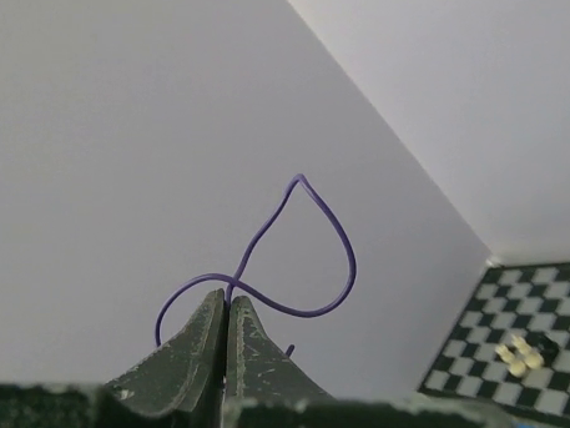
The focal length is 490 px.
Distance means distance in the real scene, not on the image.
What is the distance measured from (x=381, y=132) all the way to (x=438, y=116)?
0.11 meters

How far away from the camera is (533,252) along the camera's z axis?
1.02 m

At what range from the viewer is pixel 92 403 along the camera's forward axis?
3.4 cm

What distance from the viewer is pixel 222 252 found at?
776 mm

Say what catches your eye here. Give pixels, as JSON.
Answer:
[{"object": "looping purple wire", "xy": [313, 250]}]

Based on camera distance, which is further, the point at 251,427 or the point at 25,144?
the point at 25,144

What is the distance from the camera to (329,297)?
86.8 cm

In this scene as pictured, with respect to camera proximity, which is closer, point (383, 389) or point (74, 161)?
point (74, 161)

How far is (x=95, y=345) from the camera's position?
654 mm

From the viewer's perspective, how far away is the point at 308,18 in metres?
0.94

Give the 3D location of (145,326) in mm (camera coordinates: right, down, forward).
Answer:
(-205, 164, 694)

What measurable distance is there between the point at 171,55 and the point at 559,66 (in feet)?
1.90

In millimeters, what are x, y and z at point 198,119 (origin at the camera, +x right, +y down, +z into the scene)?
(-140, -153, 793)

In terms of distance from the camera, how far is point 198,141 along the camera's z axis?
2.580ft

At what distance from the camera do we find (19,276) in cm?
61.8

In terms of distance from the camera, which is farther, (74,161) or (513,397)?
(513,397)

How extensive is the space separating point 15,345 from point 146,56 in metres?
0.47

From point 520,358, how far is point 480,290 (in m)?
0.24
